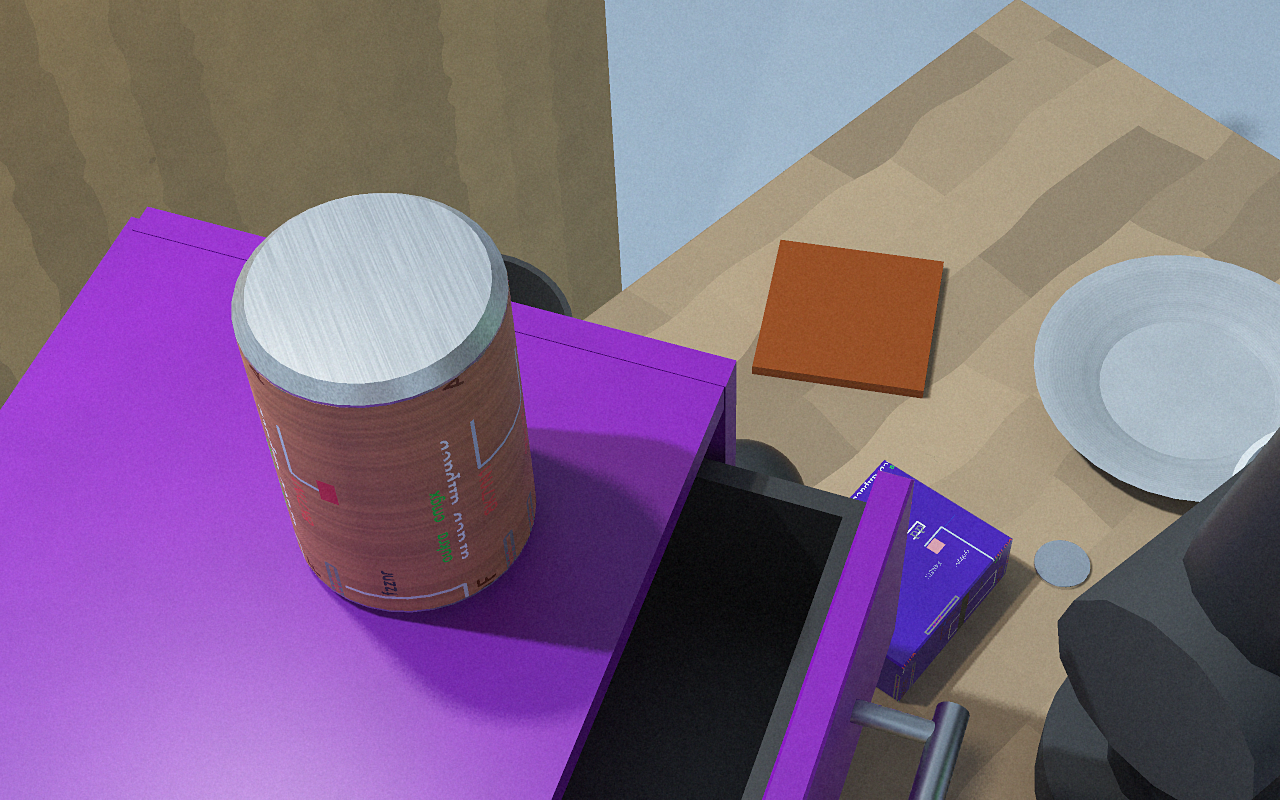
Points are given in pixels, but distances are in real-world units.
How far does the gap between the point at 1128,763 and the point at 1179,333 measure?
0.261 metres

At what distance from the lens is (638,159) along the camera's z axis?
210.6 cm

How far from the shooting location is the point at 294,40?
1245 millimetres

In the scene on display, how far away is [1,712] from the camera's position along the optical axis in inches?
23.19

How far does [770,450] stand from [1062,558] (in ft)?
0.451

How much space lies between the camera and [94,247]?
122.7cm

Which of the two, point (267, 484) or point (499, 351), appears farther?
point (267, 484)

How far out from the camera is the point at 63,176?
3.854 feet

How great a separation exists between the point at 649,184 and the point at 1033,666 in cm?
128.9

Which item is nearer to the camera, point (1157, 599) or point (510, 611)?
point (510, 611)

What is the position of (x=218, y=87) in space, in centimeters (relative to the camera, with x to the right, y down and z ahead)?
(-25.4, -18.8, 122.2)

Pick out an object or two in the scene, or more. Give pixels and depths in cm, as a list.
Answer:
- plate (1164, 370): 93.4 cm
- can (390, 397): 51.9 cm

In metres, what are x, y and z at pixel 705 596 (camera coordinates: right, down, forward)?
(0.023, 0.070, 0.728)

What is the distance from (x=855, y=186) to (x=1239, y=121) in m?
1.225

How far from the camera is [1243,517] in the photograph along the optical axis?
0.626 metres

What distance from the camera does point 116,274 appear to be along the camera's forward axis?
0.690 metres

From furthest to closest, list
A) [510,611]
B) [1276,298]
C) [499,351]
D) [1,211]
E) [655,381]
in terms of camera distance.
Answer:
[1,211] → [1276,298] → [655,381] → [510,611] → [499,351]

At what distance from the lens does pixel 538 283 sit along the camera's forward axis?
85.1cm
